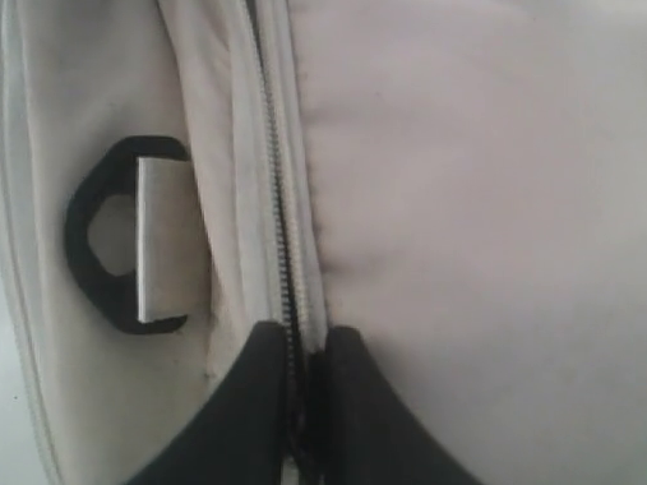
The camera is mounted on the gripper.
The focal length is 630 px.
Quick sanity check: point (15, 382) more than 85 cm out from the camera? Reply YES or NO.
NO
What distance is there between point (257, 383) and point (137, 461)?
Looks like 9.9 cm.
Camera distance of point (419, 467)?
Estimated at 7.6 cm.
